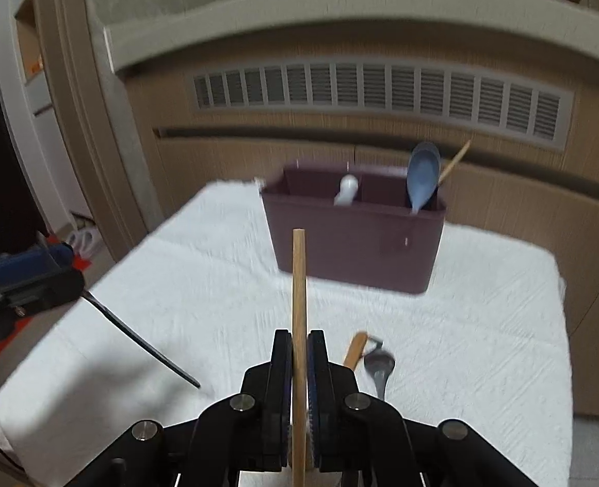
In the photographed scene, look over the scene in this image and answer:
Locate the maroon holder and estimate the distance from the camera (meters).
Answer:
(355, 236), 0.303 meters

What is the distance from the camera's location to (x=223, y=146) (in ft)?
1.786

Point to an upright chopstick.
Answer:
[299,298]

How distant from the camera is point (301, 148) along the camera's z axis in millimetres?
477

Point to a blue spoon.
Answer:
(422, 174)

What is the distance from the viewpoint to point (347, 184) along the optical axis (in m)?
0.336

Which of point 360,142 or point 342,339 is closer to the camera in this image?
point 342,339

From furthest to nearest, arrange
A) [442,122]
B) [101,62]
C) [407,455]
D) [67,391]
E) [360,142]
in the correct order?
[101,62] > [360,142] > [442,122] > [67,391] > [407,455]

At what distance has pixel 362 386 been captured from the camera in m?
0.249

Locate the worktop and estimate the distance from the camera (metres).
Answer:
[197,267], 0.398 metres

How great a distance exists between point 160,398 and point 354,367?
0.181 meters

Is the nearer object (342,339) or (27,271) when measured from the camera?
(27,271)

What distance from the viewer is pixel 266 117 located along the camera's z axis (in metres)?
0.467

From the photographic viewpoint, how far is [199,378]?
0.268 meters

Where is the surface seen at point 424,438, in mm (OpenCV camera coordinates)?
(32, 48, 64)

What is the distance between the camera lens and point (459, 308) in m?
0.302

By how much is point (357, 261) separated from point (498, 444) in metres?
0.225

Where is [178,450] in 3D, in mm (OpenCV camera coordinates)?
(-30, 50, 62)

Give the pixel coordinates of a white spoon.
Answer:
(345, 191)

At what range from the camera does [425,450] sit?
60mm

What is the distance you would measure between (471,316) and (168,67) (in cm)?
61.7

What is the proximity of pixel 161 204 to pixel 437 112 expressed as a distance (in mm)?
651
